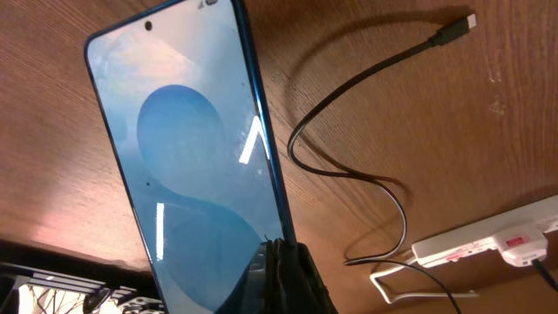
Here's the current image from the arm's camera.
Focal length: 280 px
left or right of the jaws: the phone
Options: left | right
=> left
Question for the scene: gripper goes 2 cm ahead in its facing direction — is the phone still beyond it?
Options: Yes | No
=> Yes
